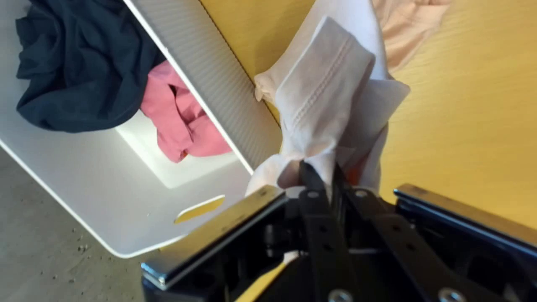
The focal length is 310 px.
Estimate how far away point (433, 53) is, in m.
0.37
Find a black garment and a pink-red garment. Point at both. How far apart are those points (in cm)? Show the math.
Black garment: at (87, 63), depth ≈ 40.6 cm
Pink-red garment: at (184, 117), depth ≈ 43.3 cm
Difference in the image plane ≈ 13.8 cm
Depth difference = 43.3 − 40.6 = 2.7 cm
Total distance = √(difference in the image plane² + depth difference²) = √(13.8² + 2.7²) = 14.1 cm
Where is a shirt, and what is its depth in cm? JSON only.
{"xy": [323, 92], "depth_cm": 15.5}
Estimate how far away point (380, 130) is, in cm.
17.3
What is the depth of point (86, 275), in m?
0.54
